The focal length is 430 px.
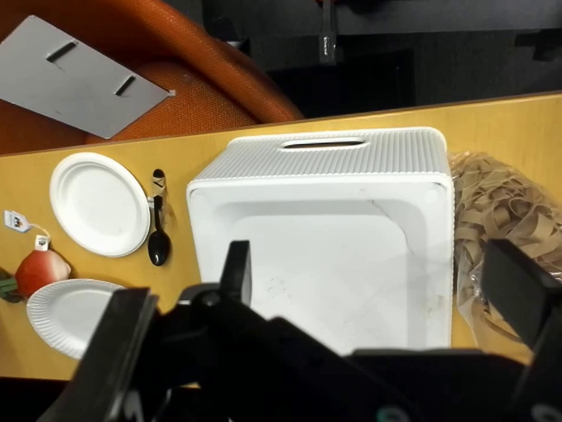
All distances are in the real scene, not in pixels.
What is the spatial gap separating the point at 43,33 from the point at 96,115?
232 mm

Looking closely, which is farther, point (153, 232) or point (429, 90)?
point (429, 90)

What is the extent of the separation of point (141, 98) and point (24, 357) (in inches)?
22.67

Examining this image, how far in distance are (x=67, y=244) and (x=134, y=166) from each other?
207 mm

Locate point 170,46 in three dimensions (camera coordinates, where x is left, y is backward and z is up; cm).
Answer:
(17.8, -69.9, 26.6)

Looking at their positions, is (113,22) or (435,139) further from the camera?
(113,22)

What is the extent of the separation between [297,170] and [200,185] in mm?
103

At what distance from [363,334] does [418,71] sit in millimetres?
954

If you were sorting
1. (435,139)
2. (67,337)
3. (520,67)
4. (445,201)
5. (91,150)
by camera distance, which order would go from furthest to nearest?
(520,67)
(67,337)
(91,150)
(435,139)
(445,201)

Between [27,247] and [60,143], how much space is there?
0.970 ft

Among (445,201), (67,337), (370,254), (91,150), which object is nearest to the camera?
(445,201)

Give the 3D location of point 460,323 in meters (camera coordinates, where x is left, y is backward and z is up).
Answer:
(-0.252, -0.595, -0.158)

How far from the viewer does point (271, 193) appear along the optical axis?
43.8 centimetres

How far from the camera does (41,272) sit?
71.5 centimetres

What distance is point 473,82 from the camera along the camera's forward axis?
1183 mm

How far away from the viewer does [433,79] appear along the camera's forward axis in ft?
3.951

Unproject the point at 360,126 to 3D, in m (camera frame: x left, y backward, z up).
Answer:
(-0.103, -0.551, 0.109)

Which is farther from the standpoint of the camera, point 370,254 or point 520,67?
point 520,67

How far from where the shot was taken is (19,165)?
711 millimetres

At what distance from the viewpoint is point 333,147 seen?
1.649ft

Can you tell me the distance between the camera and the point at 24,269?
716mm

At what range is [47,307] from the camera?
739mm

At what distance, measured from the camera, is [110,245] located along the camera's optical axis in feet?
2.342
